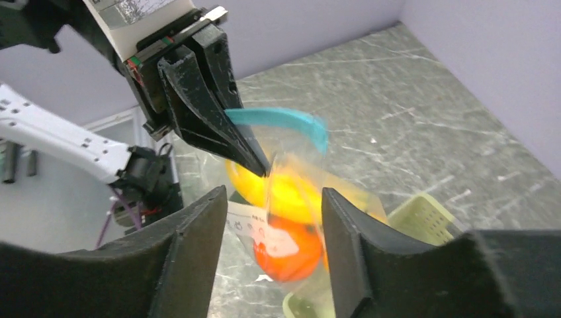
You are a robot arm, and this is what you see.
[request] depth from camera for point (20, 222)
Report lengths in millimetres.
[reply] 630 mm
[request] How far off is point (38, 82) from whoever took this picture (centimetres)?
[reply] 63.2 cm
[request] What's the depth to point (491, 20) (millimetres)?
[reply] 572 mm
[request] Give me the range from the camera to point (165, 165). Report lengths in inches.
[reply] 25.8 in
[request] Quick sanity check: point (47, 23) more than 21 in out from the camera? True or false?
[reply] false
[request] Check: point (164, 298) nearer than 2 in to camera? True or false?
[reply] false
